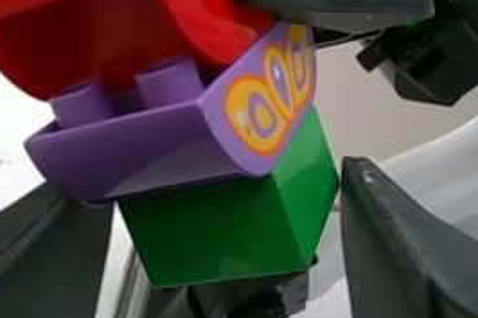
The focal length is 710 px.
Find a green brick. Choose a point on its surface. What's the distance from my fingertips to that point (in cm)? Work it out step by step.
Where the fingertips would meet: pixel (223, 170), depth ~ 14.9 cm
Green brick: pixel (248, 227), depth ~ 11.9 cm
Forward = object depth - fingertip depth = 11.9 - 14.9 = -3.0 cm
Right of the fingertips ~ 0.5 cm
Down from the fingertips ~ 0.6 cm
Distance = sqrt(forward**2 + right**2 + down**2) = sqrt((-3.0)**2 + 0.5**2 + 0.6**2) = 3.1 cm
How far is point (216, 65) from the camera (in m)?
0.105
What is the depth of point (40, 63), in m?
0.106
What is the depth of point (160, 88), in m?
0.100
